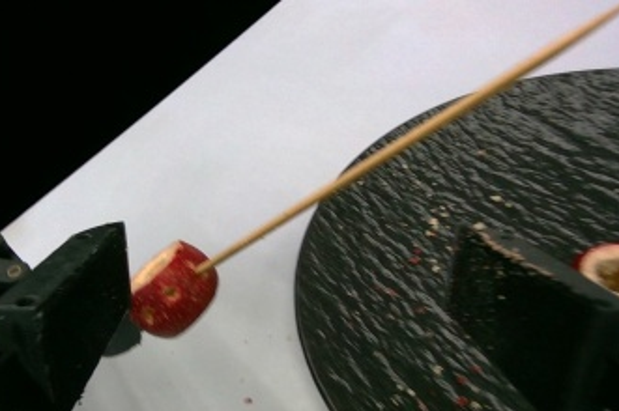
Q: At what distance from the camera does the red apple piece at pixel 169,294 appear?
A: 5.1 inches
